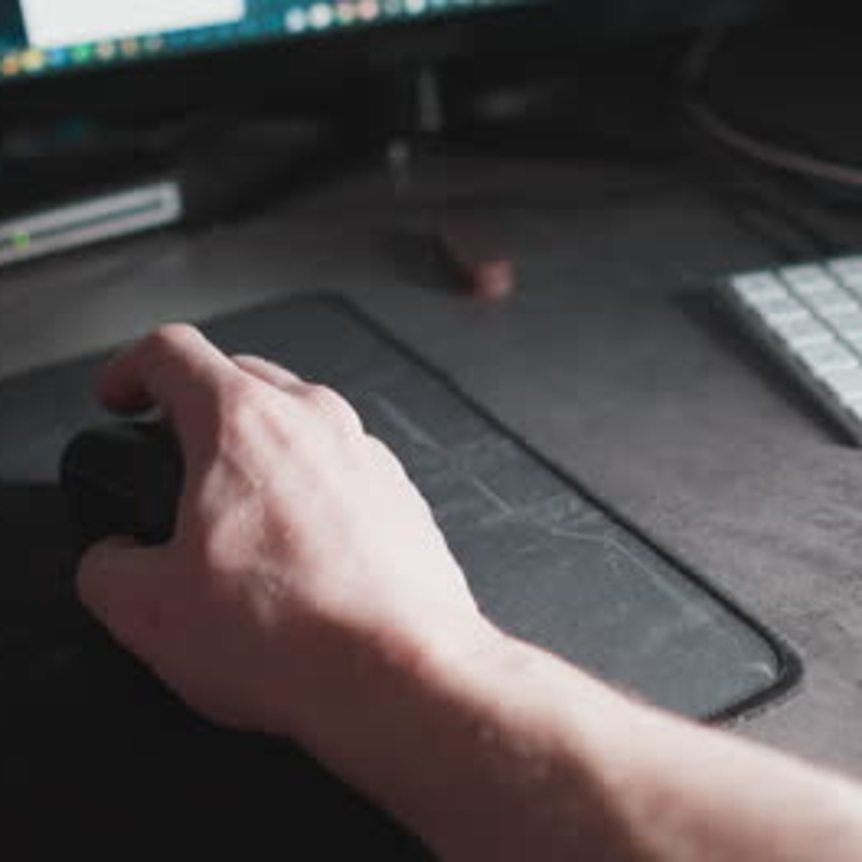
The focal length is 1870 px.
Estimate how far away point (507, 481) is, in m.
0.56
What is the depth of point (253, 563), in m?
0.48
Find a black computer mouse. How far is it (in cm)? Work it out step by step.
Location: (122, 481)
Opposite edges: (96, 426), (155, 543)
Size in pixels = √((155 - 96)² + (543 - 426)²) = 131 px
Physical size ≈ 3.7 cm
Distance from the camera = focal length · physical size / size in pixels = 1870 · 3.7 / 131 = 52.8 cm
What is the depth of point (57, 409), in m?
0.63
